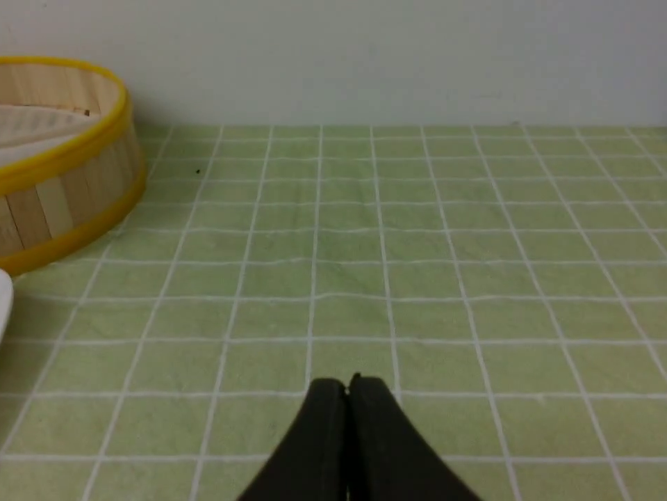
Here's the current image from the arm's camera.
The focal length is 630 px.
Estimate depth: the spot at pixel (193, 84).
Answer: 596 mm
Pick the farther one: the spot at pixel (546, 153) or the spot at pixel (497, 380).
Answer: the spot at pixel (546, 153)
What is the direct line distance between the spot at pixel (181, 161) and the spot at pixel (193, 84)?
Answer: 90 mm
Is it the case that the spot at pixel (474, 227) lies farther from the camera than the spot at pixel (217, 58)? (yes/no)
Answer: no
Work out how far the spot at pixel (181, 161) is from the camera's viewpoint.
Answer: 552 mm
Checking: how far is the spot at pixel (324, 142) from my camera right now?
Answer: 583 mm
What's the distance between the spot at pixel (474, 227) and the spot at pixel (497, 380)?
Answer: 155 mm
The spot at pixel (324, 142) from the spot at pixel (546, 153), distance?
Answer: 198 mm
